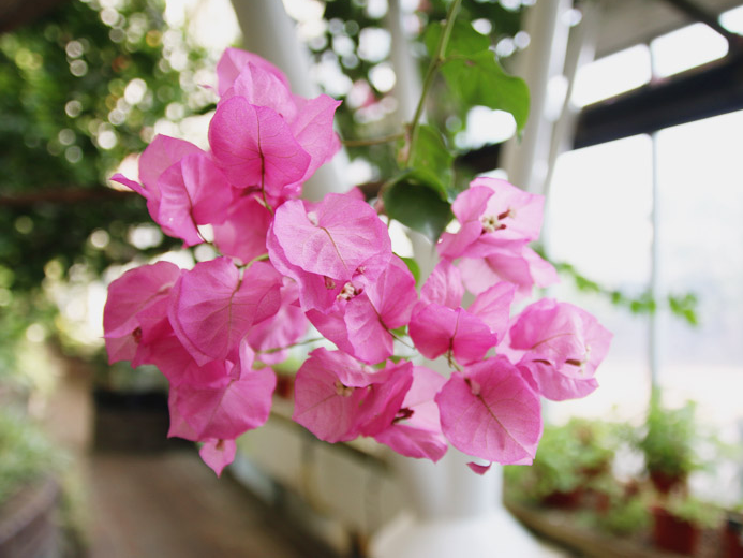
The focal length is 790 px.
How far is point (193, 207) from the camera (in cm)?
27.8
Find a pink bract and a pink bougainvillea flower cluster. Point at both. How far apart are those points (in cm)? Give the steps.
Pink bract: pixel (330, 237), depth ≈ 26.1 cm
Pink bougainvillea flower cluster: pixel (340, 294), depth ≈ 26.3 cm
Offset across the image ≈ 1.9 cm
Depth offset = 26.3 - 26.1 = 0.2 cm
Straight-line distance = sqrt(offset across the image^2 + depth offset^2) = sqrt(1.9^2 + 0.2^2) = 1.9 cm
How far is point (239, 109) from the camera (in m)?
0.27
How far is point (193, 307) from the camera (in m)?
0.26
